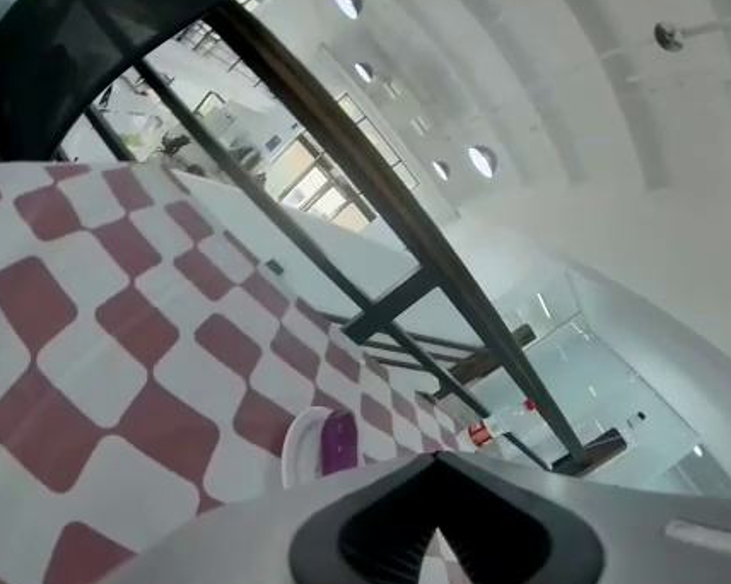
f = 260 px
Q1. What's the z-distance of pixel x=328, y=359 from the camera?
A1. 49.0 cm

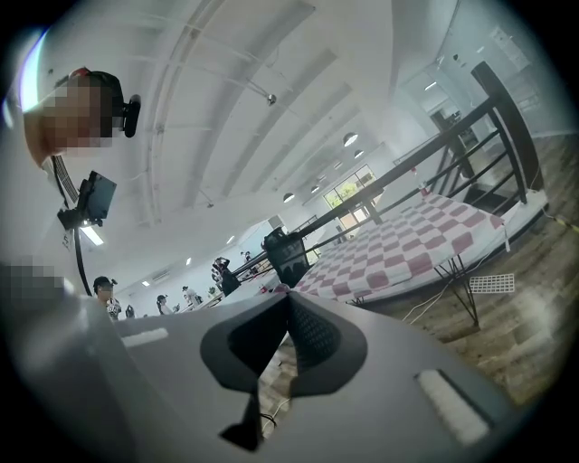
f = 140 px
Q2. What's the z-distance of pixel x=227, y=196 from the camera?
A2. 567.3 cm

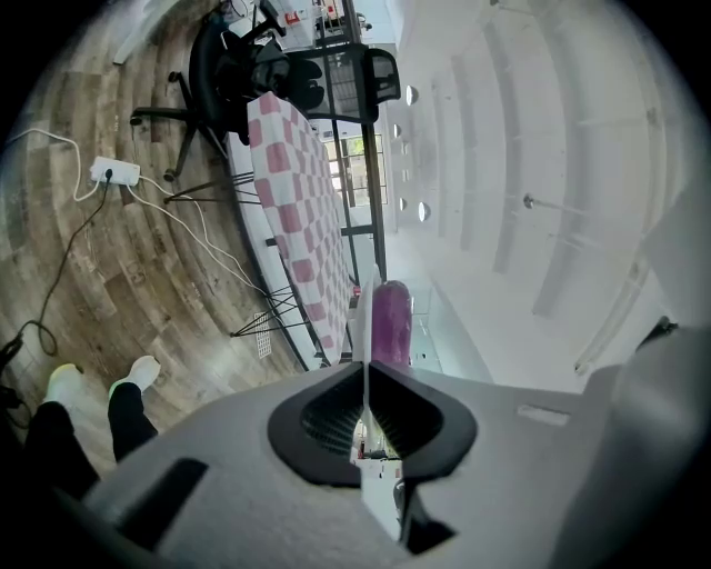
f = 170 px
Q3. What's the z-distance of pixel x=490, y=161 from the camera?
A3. 290.1 cm

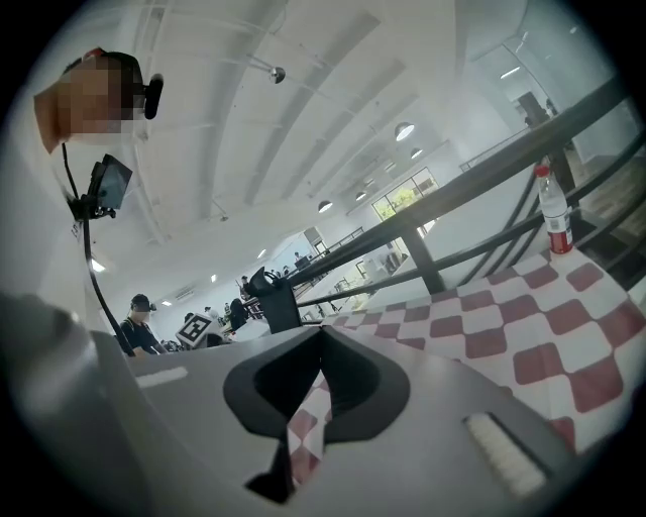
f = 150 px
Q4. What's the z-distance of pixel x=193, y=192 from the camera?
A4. 300.9 cm

